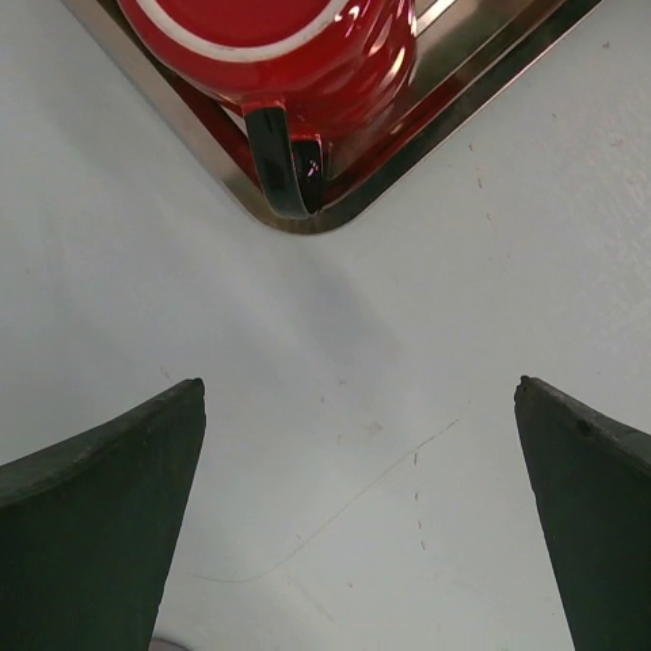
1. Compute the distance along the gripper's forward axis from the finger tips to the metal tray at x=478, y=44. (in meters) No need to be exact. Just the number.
0.14
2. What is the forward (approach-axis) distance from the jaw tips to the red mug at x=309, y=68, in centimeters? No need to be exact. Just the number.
7
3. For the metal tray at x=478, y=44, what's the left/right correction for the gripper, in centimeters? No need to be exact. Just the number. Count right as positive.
+5
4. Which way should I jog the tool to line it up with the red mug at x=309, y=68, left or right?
left
